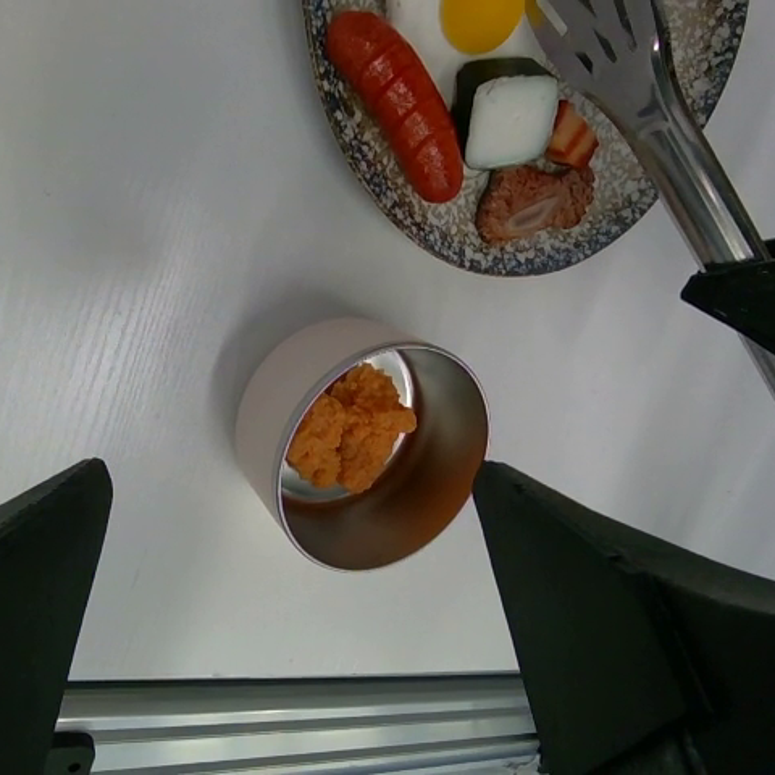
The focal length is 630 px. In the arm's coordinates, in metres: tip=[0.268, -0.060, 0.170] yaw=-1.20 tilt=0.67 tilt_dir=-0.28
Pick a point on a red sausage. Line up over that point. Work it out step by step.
Red sausage: pixel (372, 55)
Where the gripper would land: (147, 326)
Gap right in the image ≈ 0.090 m
Gap up in the image ≈ 0.111 m
Image right, in the arm's axes = (cos(yaw), sin(yaw)) = (cos(-1.20), sin(-1.20)) = (0.362, -0.932)
Image up, in the arm's axes = (-sin(yaw), cos(yaw)) = (0.932, 0.362)
Move = gap right × image right + gap up × image up = 0.090 × (0.362, -0.932) + 0.111 × (0.932, 0.362) = (0.136, -0.044) m
Target = tip + move = (0.268, -0.060) + (0.136, -0.044) = (0.404, -0.104) m
Distance to move = √(0.136² + (-0.044)²) = 0.143 m
Already lined up (within 0.02 m)? 0.143 ≥ 0.02, so no
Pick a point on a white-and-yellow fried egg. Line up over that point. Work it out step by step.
White-and-yellow fried egg: pixel (451, 33)
Where the gripper would land: (147, 326)
Gap right in the image ≈ 0.137 m
Gap up in the image ≈ 0.125 m
Image right, in the arm's axes = (cos(yaw), sin(yaw)) = (cos(-1.20), sin(-1.20)) = (0.362, -0.932)
Image up, in the arm's axes = (-sin(yaw), cos(yaw)) = (0.932, 0.362)
Move = gap right × image right + gap up × image up = 0.137 × (0.362, -0.932) + 0.125 × (0.932, 0.362) = (0.166, -0.082) m
Target = tip + move = (0.268, -0.060) + (0.166, -0.082) = (0.434, -0.142) m
Distance to move = √(0.166² + (-0.082)²) = 0.185 m
Already lined up (within 0.02 m)? 0.185 ≥ 0.02, so no
